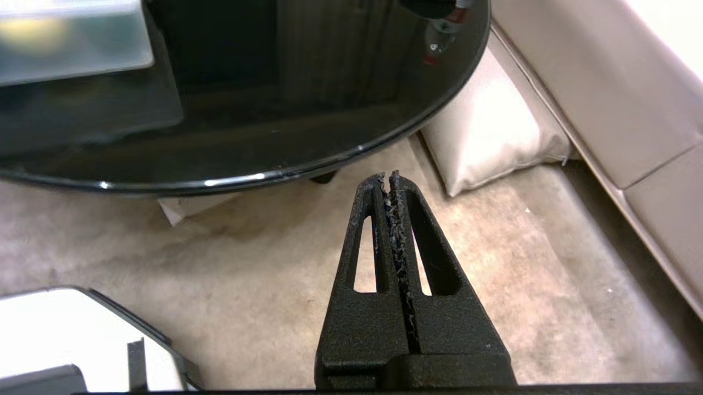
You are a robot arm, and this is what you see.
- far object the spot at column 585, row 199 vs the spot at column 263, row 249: spot at column 585, row 199
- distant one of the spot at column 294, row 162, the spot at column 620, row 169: spot at column 620, row 169
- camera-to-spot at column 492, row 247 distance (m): 0.83
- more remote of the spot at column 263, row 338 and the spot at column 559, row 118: spot at column 559, row 118
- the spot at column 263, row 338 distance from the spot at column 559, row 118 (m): 0.85
